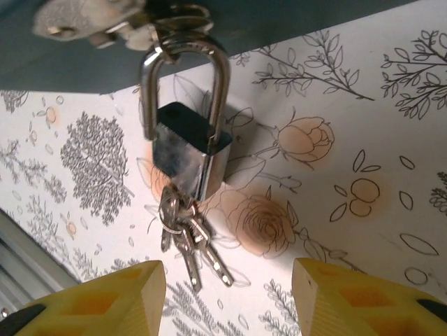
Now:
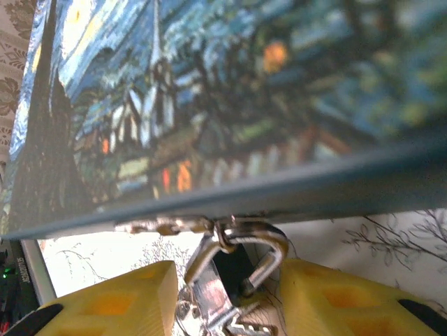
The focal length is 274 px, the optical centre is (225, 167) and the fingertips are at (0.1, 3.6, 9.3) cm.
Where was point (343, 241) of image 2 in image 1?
[253, 83]
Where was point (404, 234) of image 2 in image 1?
[300, 66]
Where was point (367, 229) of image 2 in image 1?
[272, 68]
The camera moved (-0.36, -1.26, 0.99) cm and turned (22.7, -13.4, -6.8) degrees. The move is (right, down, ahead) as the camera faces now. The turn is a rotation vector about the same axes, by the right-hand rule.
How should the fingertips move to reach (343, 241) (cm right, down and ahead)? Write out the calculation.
In image 1: (253, 83)
Lens distortion: small
Without the rotation = (253, 83) rotated by (-22.7, 13.4, 6.8) degrees = (322, 201)
Disparity in y = 201 - 241 = -40 px
Pixels from centre = 201 - 167 = 34 px
Depth = (focal length * move down - pixels from centre * move ahead) / disparity = (274 * (-1.26) - 34 * 0.99) / (-40) = (-345.24 - 33.66) / (-40) = -378.9 / (-40) = 9.5 cm
Right of the camera = (x - centre x) * depth / focal length = (343 - 225) * 9.5 / 274 = 4.1 cm
Down from the camera = (y - centre y) * depth / focal length = (241 - 167) * 9.5 / 274 = 2.6 cm
From the fingertips = (right, down, depth) - fingertips = (4.1, 2.6, 9.5) - (0.1, 3.6, 9.3) = (4.0, -1.0, 0.2) cm
Between the fingers? maybe
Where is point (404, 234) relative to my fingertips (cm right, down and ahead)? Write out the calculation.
In image 1: (300, 66)
Lens distortion: small
Without the rotation = (300, 66) rotated by (-22.7, 13.4, 6.8) degrees = (374, 189)
Disparity in y = 189 - 234 = -45 px
Pixels from centre = 189 - 167 = 22 px
Depth = (focal length * move down - pixels from centre * move ahead) / disparity = (274 * (-1.26) - 22 * 0.99) / (-45) = (-345.24 - 21.78) / (-45) = -367.02 / (-45) = 8.2 cm
Right of the camera = (x - centre x) * depth / focal length = (404 - 225) * 8.2 / 274 = 5.4 cm
Down from the camera = (y - centre y) * depth / focal length = (234 - 167) * 8.2 / 274 = 2.0 cm
From the fingertips = (right, down, depth) - fingertips = (5.4, 2.0, 8.2) - (0.1, 3.6, 9.3) = (5.3, -1.6, -1.1) cm
Between the fingers? no
